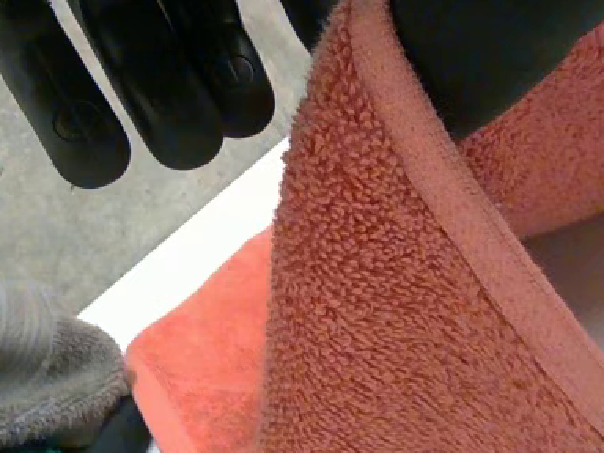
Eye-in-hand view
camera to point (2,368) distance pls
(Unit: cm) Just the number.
29.0
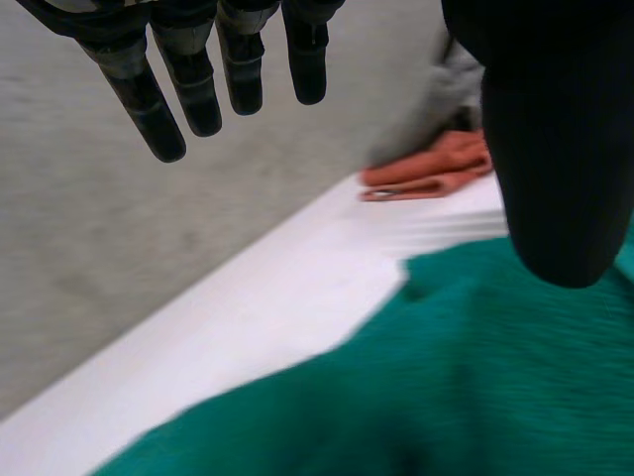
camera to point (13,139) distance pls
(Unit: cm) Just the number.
51.6
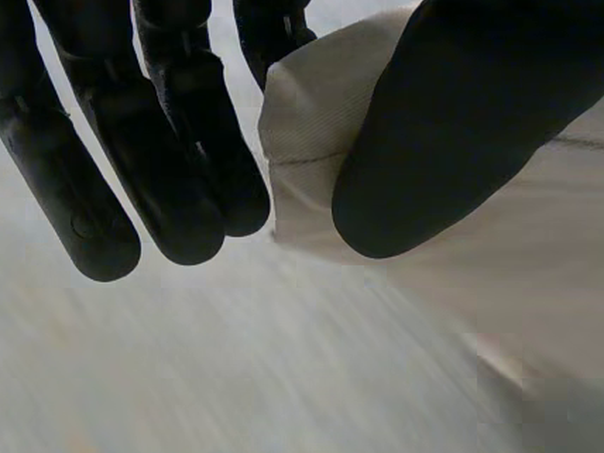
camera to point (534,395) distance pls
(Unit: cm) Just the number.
54.0
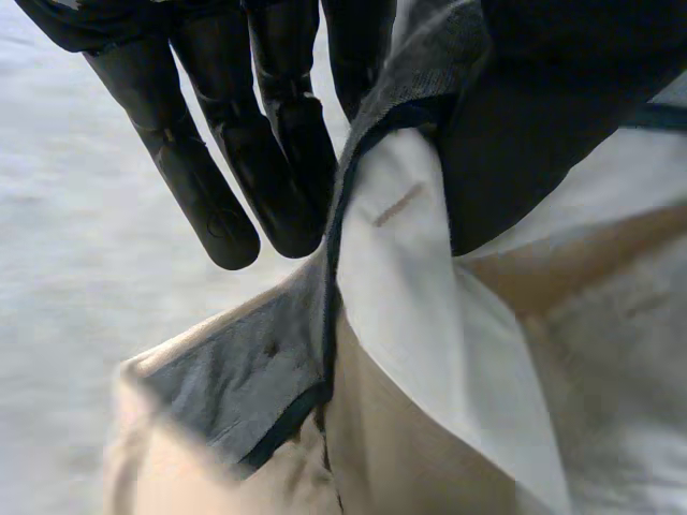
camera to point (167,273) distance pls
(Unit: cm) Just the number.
63.7
